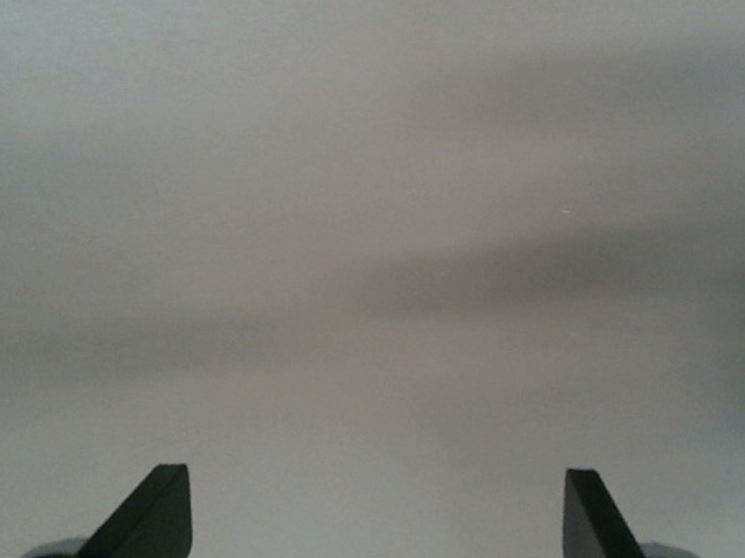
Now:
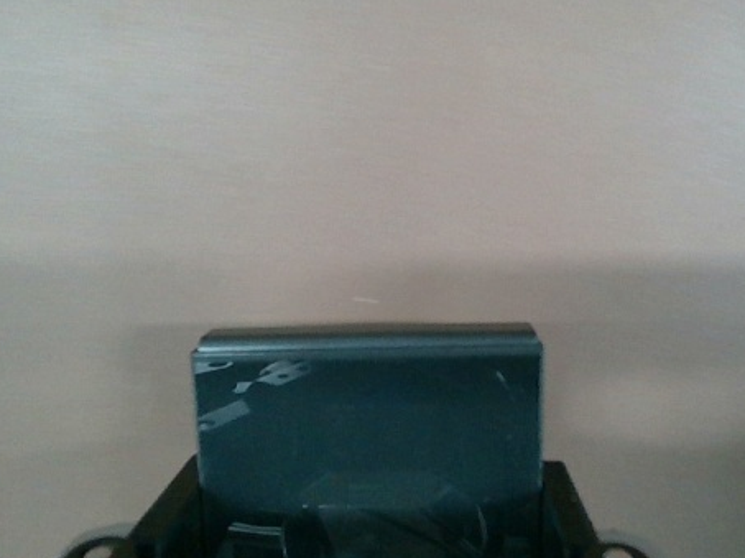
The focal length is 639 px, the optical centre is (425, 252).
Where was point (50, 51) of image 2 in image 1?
[374, 99]
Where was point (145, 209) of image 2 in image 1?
[435, 178]
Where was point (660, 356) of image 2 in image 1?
[725, 217]
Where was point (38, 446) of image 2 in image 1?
[390, 309]
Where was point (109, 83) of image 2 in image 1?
[408, 111]
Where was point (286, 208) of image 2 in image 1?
[513, 166]
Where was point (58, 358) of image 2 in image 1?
[396, 263]
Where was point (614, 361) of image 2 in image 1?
[699, 223]
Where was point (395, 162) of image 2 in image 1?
[572, 132]
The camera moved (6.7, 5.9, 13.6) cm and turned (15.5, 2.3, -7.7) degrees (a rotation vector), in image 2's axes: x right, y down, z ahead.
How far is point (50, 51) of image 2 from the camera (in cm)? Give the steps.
In image 1: (374, 99)
Lens distortion: small
Without the rotation = (374, 99) rotated by (-15.5, -2.3, 7.7) degrees = (359, 267)
Shift in x = 359 - 50 = 309 px
Pixels from centre = 359 - 425 = -66 px
Depth = (focal length * move right - pixels from centre * move ahead) / shift = (639 * 6.7 - (-66) * 13.6) / 309 = (4281.3 - (-897.6)) / 309 = 5178.9 / 309 = 16.8 cm
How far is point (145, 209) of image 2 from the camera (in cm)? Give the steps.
In image 1: (435, 178)
Lens distortion: small
Without the rotation = (435, 178) rotated by (-15.5, -2.3, 7.7) degrees = (407, 352)
Shift in x = 407 - 145 = 262 px
Pixels from centre = 407 - 425 = -18 px
Depth = (focal length * move right - pixels from centre * move ahead) / shift = (639 * 6.7 - (-18) * 13.6) / 262 = (4281.3 - (-244.8)) / 262 = 4526.1 / 262 = 17.3 cm
